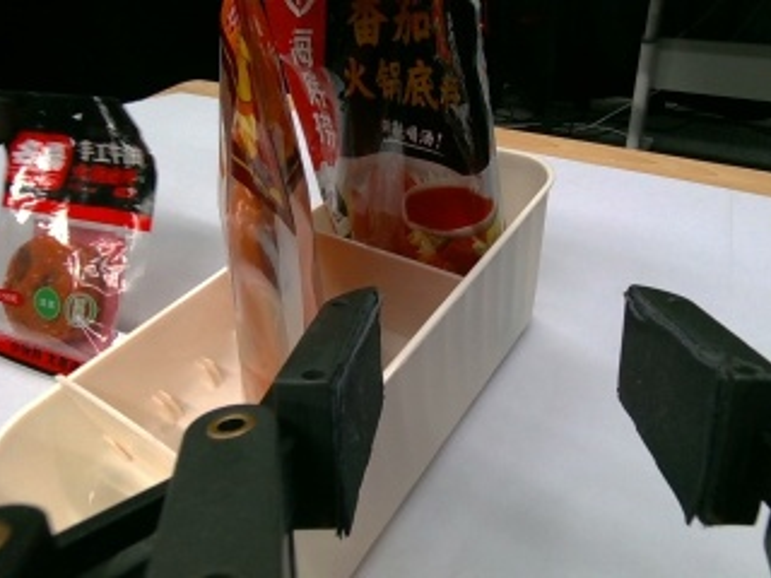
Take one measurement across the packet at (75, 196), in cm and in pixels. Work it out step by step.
True span: about 15.3 cm
Opposite edges: (51, 372), (90, 98)
Span in pixels = sqrt((90 - 51)^2 + (372 - 98)^2) = 277 px
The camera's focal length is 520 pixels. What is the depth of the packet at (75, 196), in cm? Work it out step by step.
Depth = focal length * true span / span in pixels = 520 * 15.3 / 277 = 28.7 cm
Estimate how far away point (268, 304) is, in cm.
12.2
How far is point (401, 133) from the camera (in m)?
0.225
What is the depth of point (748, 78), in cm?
148.7
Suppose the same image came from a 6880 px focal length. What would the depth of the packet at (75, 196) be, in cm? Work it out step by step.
Depth = focal length * true span / span in pixels = 6880 * 15.3 / 277 = 380.0 cm
